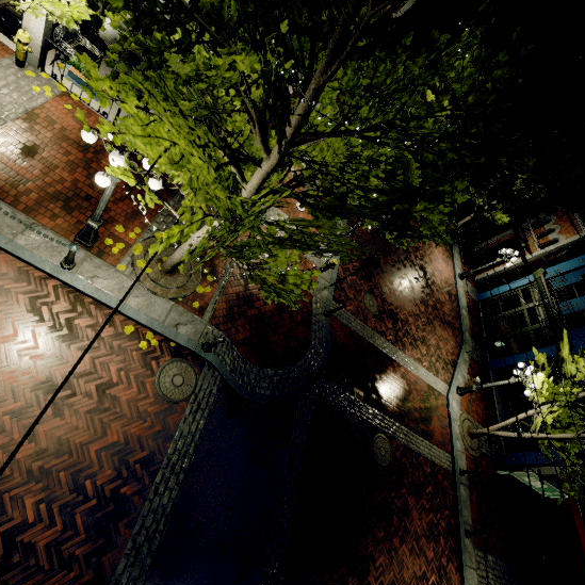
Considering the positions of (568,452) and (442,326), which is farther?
(442,326)

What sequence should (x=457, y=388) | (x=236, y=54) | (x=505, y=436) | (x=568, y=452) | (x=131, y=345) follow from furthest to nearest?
(x=457, y=388)
(x=505, y=436)
(x=568, y=452)
(x=131, y=345)
(x=236, y=54)

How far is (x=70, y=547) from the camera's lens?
6262 mm

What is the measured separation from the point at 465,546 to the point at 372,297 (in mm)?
9491

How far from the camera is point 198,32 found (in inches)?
96.6

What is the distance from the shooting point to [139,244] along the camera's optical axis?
8.89 metres

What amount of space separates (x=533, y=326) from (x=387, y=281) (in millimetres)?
9611

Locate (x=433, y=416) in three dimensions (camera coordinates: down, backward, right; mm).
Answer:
(5162, -14518, 5949)

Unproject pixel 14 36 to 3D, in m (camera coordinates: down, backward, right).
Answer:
(-6.21, -8.11, -6.72)

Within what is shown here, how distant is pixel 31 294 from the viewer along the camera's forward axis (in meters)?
7.19

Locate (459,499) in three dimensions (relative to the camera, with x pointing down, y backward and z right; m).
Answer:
(7.83, -13.29, 6.40)

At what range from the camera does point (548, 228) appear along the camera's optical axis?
21673 mm

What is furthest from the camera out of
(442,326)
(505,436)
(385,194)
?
(442,326)

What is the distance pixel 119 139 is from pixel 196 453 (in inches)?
284

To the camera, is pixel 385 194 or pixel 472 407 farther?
pixel 472 407

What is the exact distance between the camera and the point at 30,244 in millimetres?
7366

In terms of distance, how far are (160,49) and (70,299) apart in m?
6.77

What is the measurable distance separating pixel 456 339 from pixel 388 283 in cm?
581

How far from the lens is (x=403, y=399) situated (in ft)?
44.9

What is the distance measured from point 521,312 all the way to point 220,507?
19.8 m

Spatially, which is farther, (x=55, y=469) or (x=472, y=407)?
(x=472, y=407)

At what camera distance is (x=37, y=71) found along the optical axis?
29.2 feet

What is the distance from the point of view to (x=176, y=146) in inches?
139
